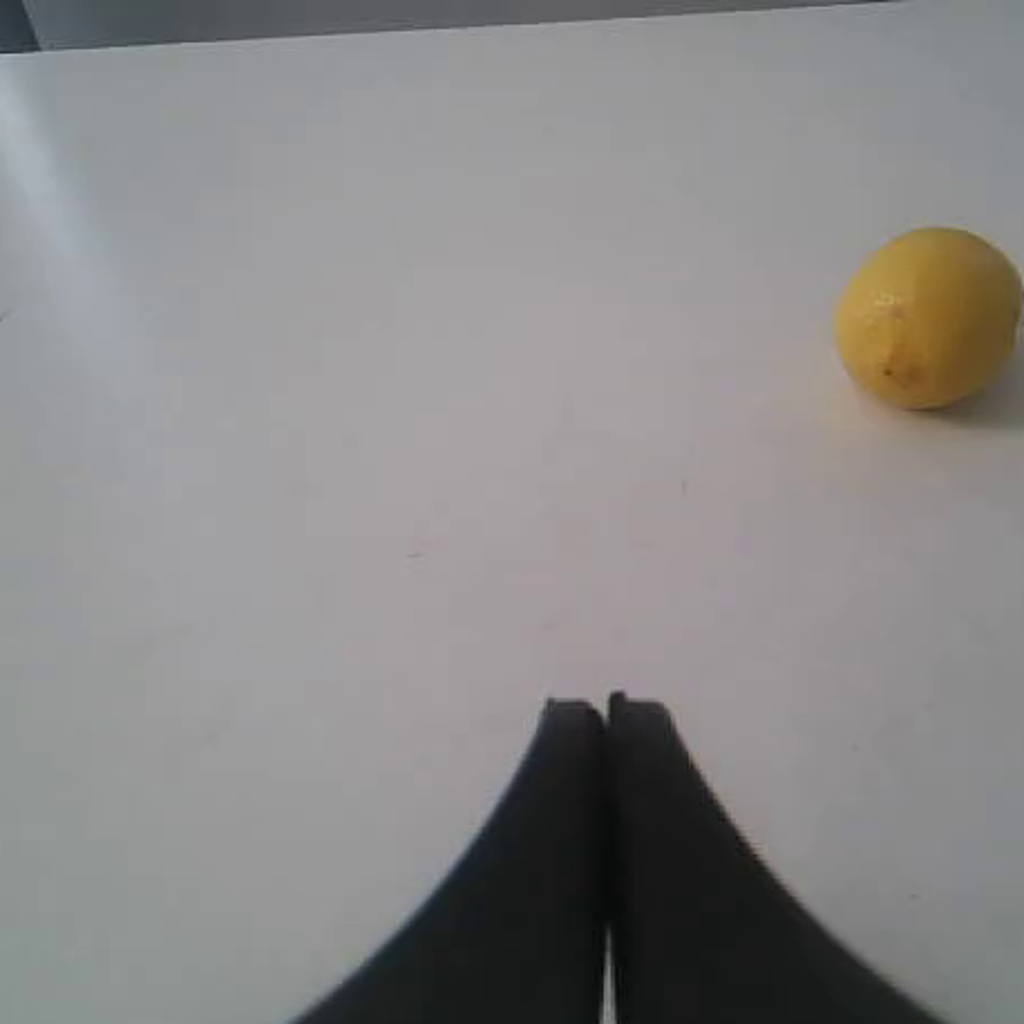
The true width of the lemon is 5.6 cm.
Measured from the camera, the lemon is 33.6 cm away.
